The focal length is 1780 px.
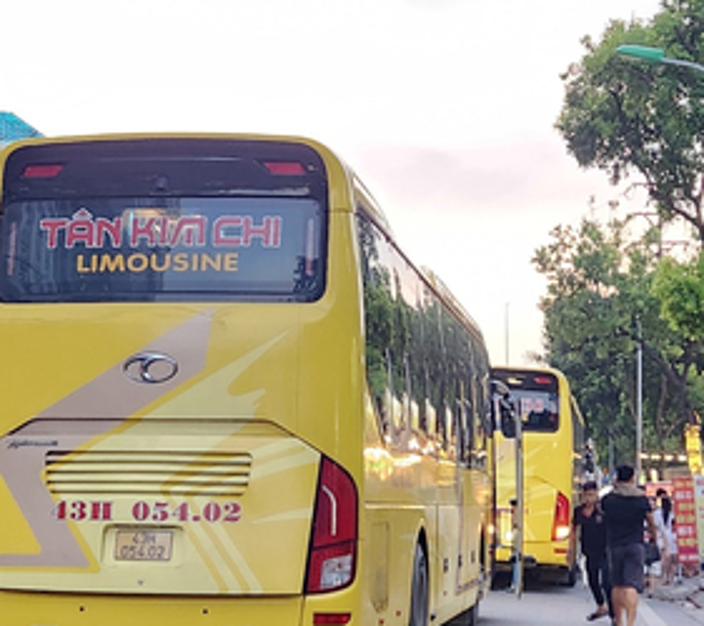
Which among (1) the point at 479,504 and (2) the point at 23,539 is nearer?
(2) the point at 23,539

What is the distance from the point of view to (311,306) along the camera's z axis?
32.5 ft

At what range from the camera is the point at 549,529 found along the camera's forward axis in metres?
26.9

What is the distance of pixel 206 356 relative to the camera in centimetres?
983

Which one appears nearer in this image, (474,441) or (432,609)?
(432,609)

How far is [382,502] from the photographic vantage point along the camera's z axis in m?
10.7

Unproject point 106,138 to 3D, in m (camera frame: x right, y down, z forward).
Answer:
(-1.44, -1.02, 10.35)

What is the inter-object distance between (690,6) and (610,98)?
8.49 ft

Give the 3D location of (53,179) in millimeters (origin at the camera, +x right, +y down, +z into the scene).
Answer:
(-1759, -788, 10381)

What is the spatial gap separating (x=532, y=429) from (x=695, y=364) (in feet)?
115

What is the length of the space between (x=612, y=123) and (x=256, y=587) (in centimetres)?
2896

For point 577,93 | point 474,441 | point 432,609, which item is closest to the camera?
point 432,609

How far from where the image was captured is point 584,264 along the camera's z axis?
5850cm

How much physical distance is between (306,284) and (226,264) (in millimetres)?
480

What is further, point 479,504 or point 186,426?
point 479,504

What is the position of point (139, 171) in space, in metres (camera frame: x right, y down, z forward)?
(-1.24, -0.82, 10.26)

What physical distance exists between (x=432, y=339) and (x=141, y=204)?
4430 mm

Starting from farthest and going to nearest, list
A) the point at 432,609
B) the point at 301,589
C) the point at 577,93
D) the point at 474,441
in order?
1. the point at 577,93
2. the point at 474,441
3. the point at 432,609
4. the point at 301,589

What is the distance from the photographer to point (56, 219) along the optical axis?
1031 cm

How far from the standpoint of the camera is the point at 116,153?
33.9 feet

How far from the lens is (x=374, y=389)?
1059 centimetres

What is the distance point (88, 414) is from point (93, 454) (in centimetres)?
22

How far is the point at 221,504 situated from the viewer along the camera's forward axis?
384 inches
